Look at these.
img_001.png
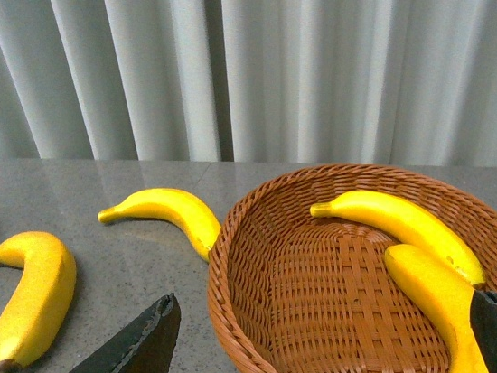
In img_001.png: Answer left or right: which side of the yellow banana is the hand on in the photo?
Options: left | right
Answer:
left
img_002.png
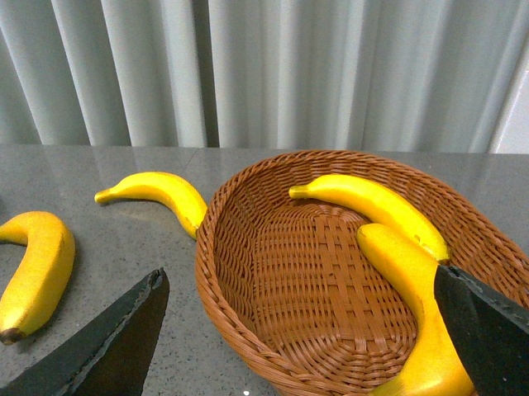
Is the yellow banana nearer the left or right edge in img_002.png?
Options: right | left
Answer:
right
